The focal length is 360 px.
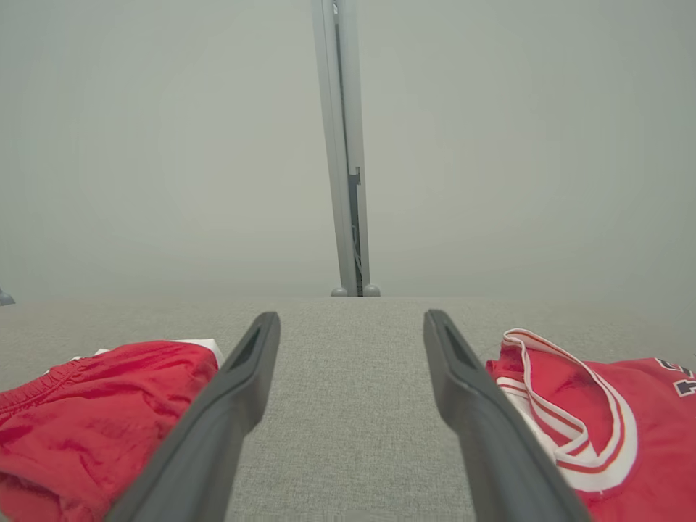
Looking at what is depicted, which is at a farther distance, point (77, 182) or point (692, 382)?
point (77, 182)

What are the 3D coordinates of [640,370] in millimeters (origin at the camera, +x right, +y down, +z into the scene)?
(246, 91, 289)

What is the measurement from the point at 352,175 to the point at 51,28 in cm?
65.2

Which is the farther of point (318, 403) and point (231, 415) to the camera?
point (318, 403)

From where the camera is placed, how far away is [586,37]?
598mm

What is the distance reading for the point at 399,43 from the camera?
25.44 inches

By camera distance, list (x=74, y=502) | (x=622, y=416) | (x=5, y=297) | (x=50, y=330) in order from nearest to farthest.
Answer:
(x=74, y=502) < (x=622, y=416) < (x=50, y=330) < (x=5, y=297)

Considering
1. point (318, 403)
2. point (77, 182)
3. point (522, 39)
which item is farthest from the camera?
point (77, 182)

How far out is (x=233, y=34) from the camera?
671 millimetres

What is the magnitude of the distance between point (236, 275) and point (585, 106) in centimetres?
77.2

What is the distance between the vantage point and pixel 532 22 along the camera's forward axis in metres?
0.604

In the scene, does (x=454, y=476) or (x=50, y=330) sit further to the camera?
(x=50, y=330)

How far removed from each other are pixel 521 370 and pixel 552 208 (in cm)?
50.8

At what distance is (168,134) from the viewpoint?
29.59 inches

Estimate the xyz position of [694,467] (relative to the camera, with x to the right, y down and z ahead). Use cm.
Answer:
(22.3, 13.1, 20.9)

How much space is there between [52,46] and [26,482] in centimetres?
84.0

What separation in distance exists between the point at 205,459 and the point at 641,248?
88.1cm

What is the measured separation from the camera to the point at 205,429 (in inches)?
2.61

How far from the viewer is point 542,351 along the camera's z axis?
1.018 ft

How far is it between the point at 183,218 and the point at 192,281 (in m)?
0.158

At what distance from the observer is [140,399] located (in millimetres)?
269

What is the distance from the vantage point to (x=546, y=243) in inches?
28.57

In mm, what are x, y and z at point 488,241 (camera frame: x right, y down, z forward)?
(288, -40, 743)
